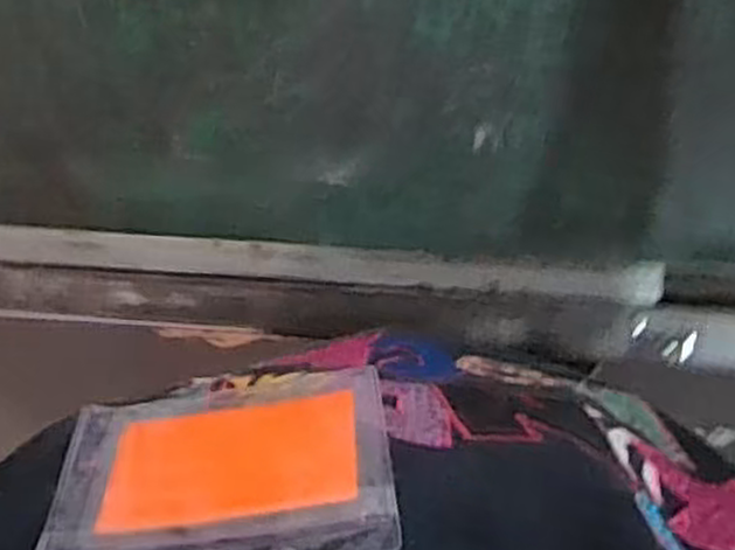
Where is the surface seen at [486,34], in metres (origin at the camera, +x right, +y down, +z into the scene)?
(0.099, -0.204, 0.762)

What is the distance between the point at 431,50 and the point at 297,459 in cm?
55.6

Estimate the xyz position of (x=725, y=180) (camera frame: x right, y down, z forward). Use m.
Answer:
(0.290, -0.079, 0.766)

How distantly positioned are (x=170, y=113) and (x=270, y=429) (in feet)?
1.824

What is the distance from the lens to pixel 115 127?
0.789 meters

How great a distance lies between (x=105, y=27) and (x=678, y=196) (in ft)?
1.678

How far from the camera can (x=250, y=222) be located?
785mm

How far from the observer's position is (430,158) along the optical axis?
2.533 ft

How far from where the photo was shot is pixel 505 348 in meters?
0.768

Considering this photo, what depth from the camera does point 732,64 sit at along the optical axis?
757 mm

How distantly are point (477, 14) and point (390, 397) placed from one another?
1.684 feet

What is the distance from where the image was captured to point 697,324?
767 millimetres

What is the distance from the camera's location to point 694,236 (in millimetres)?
768

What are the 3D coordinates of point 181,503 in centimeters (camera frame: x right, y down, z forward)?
(-5.4, 6.6, 26.2)

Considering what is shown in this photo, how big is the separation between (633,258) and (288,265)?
0.288 m

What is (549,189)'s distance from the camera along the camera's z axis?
2.510ft

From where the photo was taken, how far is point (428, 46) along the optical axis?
76.6 centimetres

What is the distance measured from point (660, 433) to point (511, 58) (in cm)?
43.1
